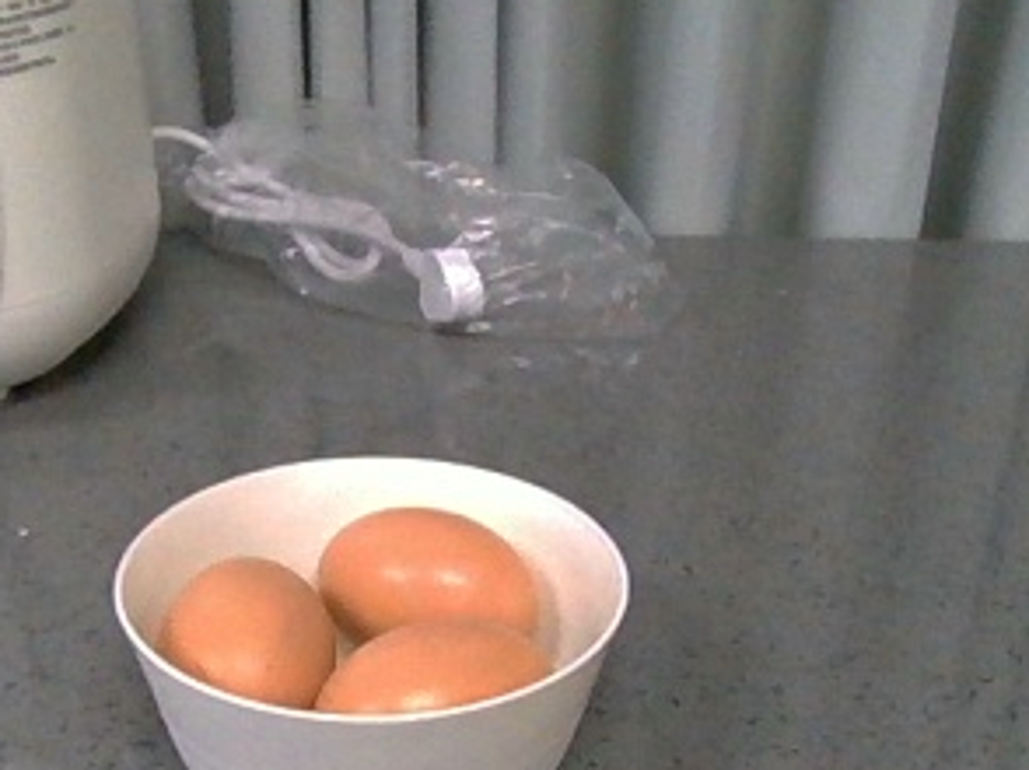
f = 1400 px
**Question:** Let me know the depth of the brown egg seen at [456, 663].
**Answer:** 11.7 inches

